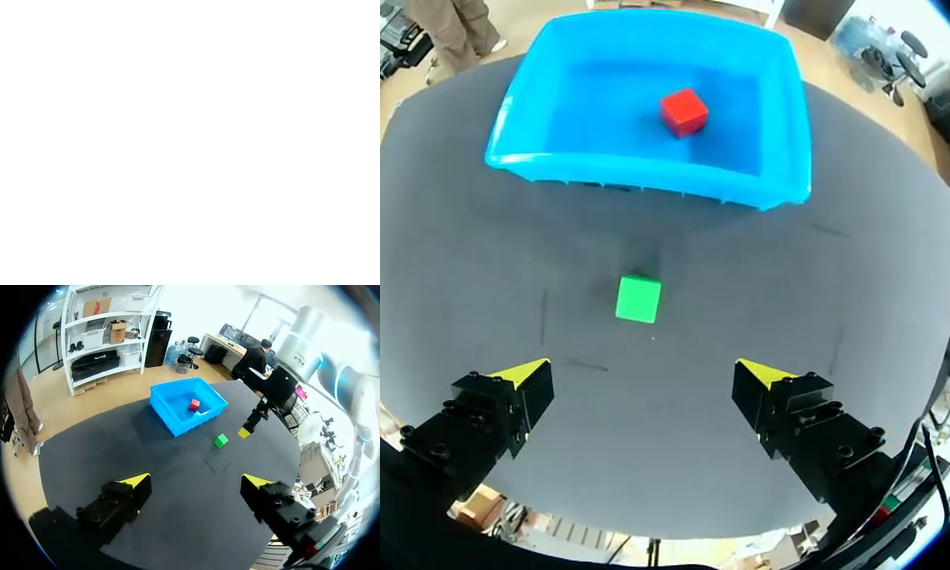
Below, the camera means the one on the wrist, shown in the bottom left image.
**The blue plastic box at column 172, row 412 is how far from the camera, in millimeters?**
320

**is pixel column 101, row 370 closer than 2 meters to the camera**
yes

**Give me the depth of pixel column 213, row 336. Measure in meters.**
2.10

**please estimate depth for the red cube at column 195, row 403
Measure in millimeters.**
429

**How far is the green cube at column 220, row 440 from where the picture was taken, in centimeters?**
38

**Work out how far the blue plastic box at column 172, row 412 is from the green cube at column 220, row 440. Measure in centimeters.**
17

